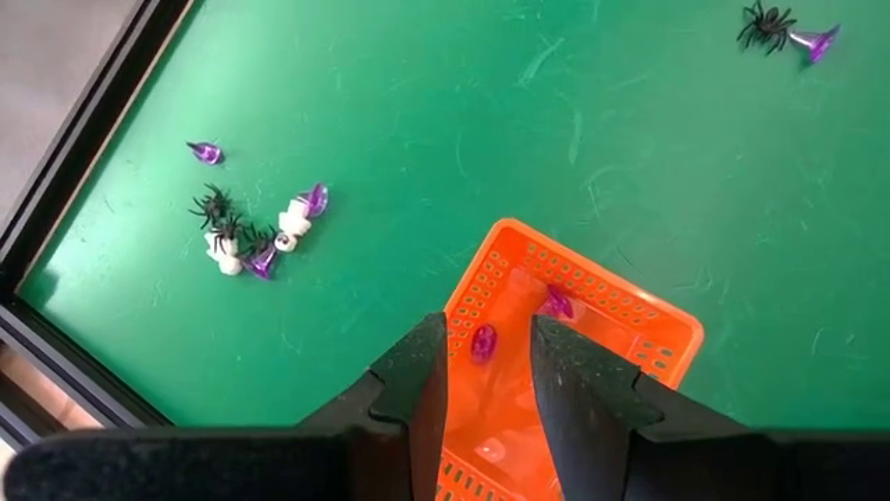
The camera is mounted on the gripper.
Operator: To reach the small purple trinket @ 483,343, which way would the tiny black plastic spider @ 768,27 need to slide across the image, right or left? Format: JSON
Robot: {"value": "left"}
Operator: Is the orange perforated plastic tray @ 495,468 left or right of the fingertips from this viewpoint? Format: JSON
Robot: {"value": "right"}
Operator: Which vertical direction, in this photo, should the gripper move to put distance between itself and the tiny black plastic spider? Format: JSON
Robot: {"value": "down"}
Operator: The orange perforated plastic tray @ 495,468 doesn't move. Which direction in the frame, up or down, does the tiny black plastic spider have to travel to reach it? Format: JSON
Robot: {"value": "down"}
